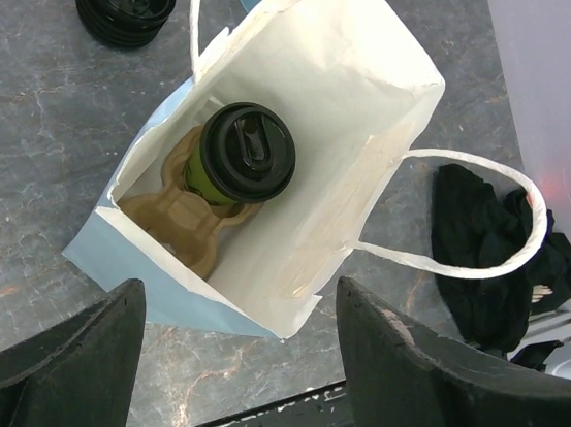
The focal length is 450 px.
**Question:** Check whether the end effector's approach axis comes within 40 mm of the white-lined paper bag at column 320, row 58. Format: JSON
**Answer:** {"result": false}

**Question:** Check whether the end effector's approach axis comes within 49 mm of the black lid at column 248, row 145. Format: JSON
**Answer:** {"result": false}

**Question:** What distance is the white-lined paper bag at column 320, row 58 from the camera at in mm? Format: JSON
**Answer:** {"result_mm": 336}

